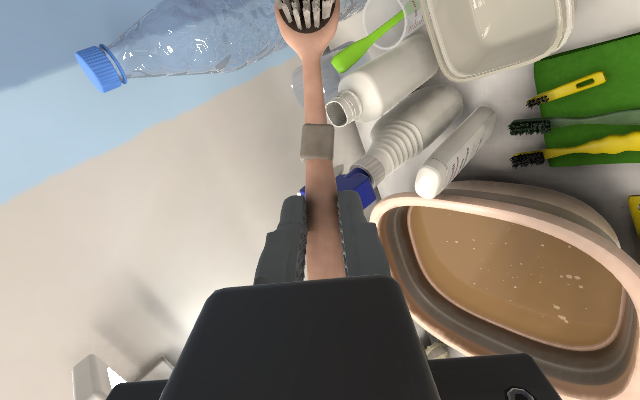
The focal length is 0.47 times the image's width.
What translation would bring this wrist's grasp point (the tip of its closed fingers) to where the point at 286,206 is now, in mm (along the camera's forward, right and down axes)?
(-16, -18, -1)

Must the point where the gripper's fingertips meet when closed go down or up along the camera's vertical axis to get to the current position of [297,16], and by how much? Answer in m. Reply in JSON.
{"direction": "up", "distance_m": 0.107}

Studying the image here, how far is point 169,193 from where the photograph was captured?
0.382 meters

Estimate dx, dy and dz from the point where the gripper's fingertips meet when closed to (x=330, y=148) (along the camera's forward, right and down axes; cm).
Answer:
(0.1, 0.4, -3.2)

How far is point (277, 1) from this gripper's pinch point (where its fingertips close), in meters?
0.126

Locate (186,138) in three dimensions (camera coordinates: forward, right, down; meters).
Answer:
(0.386, -0.166, -0.076)

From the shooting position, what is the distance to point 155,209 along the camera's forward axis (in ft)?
1.226

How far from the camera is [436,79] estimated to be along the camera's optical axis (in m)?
0.411

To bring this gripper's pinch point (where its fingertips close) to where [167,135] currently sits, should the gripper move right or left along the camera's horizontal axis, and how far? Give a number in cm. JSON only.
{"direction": "left", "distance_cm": 18.4}

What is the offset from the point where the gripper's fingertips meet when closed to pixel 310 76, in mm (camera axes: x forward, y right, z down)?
(11, -7, -75)

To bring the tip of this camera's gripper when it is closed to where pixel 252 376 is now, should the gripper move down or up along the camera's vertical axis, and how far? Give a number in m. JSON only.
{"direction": "down", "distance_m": 0.016}

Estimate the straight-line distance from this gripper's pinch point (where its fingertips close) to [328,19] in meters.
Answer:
0.113

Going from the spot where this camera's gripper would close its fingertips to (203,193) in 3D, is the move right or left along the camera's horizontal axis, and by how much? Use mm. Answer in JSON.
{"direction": "left", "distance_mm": 154}

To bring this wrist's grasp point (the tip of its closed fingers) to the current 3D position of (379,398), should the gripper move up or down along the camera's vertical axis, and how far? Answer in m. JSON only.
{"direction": "down", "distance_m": 0.016}

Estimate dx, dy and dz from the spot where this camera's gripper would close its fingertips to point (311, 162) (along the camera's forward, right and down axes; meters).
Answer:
(0.001, -0.006, -0.024)

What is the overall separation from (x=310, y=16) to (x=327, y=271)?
148mm

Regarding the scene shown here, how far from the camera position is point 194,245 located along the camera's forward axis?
1.344 feet

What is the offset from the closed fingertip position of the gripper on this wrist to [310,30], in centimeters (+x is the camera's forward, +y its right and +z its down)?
(1.7, -0.7, -10.5)
